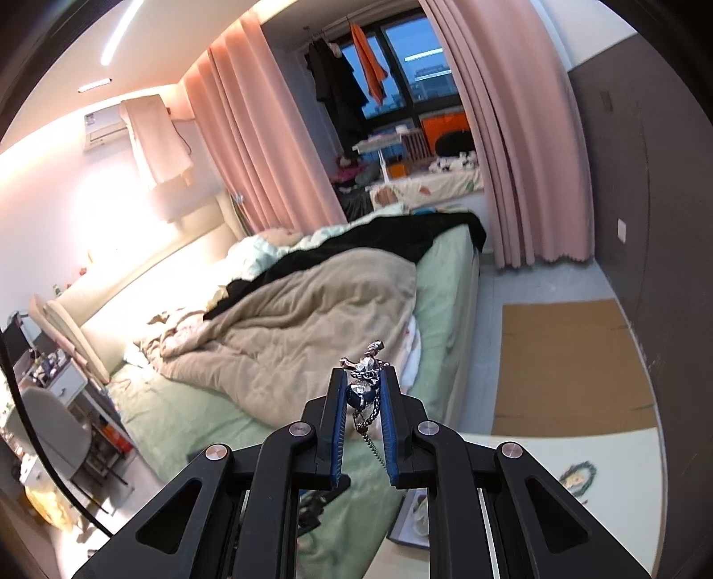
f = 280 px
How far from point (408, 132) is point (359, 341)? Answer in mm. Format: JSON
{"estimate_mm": 1652}

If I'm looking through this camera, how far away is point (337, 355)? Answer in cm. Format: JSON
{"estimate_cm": 61.7}

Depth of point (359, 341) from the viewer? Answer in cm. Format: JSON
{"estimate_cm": 63.0}

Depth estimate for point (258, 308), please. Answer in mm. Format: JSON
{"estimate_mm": 876}

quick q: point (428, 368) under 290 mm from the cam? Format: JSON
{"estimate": false}

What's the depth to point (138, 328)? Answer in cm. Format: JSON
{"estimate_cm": 130.9}

